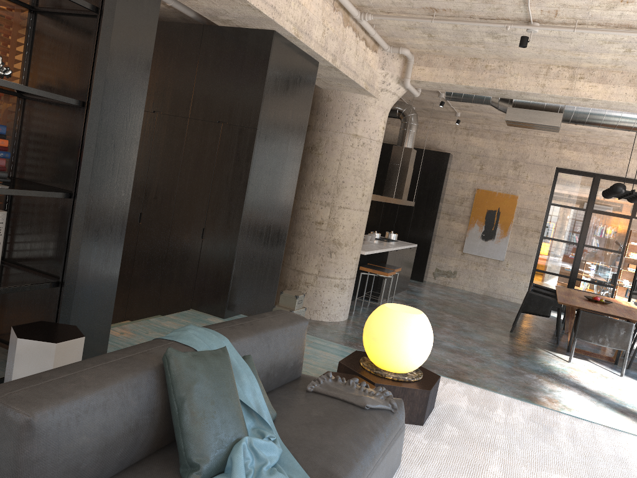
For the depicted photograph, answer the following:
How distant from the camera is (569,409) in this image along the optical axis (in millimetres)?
5727

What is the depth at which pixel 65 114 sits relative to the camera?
3.21 metres

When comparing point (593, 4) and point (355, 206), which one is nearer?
point (593, 4)

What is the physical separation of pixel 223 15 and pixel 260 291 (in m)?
2.57

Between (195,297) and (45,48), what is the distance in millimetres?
2517

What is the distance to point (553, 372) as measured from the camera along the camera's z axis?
7.05 m

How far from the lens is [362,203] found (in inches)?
292

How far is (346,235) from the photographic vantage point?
24.1 ft

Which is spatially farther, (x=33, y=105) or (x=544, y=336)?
(x=544, y=336)

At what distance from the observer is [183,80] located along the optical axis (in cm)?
509

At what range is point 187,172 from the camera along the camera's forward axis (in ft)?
16.7

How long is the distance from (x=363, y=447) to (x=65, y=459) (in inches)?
46.4

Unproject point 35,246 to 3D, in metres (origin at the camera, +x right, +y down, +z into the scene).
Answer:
(-1.71, 0.04, 3.32)

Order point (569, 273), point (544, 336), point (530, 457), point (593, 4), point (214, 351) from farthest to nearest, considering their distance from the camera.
point (569, 273) > point (544, 336) > point (593, 4) > point (530, 457) > point (214, 351)

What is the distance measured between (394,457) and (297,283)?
483 cm

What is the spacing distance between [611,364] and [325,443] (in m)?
7.47

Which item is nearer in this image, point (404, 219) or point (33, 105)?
point (33, 105)

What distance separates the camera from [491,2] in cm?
489

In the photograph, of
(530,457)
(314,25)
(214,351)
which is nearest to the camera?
(214,351)

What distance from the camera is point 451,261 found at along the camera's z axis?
1292cm

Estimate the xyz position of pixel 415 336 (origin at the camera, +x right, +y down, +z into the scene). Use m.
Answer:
(0.61, 0.61, 3.45)

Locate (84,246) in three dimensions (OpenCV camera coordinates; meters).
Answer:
(-1.36, 0.05, 3.20)

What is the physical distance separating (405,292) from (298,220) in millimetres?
4233
